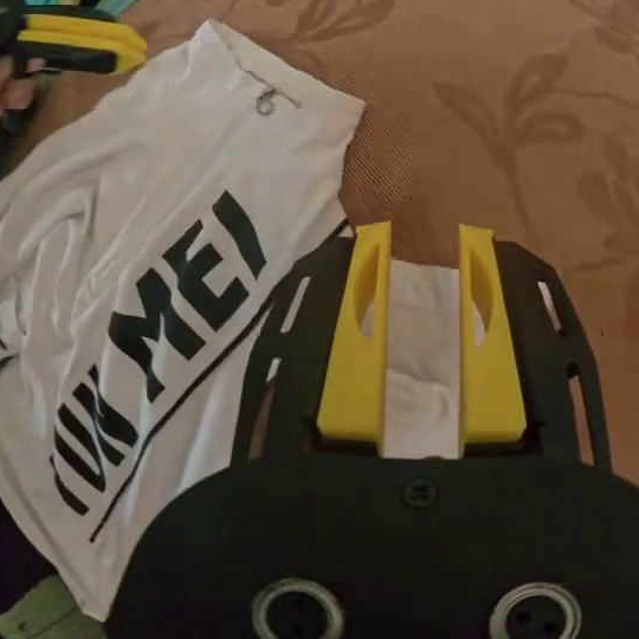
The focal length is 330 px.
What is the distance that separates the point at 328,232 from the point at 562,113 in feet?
0.99

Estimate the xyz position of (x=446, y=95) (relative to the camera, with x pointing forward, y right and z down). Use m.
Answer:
(0.281, 0.128, -0.239)

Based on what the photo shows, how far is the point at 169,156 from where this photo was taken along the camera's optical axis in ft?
1.09

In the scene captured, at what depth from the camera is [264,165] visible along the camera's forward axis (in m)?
0.30

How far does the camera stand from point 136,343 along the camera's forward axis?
332 mm

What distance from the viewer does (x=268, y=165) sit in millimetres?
299

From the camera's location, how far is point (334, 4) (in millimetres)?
316

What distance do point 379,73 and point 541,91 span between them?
196 mm

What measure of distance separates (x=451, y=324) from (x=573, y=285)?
0.436 ft

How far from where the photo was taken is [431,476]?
0.05m

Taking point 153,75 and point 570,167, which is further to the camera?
point 153,75

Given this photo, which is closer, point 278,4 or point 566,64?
point 566,64

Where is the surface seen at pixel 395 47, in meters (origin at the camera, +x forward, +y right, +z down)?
(0.295, 0.073, -0.315)

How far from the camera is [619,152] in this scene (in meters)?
0.23

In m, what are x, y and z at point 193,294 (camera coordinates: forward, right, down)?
(0.319, -0.122, -0.020)

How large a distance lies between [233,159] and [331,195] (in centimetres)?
11.4

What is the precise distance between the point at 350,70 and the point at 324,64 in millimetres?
35

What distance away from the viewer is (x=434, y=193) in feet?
0.94

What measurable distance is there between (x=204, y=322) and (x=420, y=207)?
232mm

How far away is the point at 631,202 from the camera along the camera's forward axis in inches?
9.22
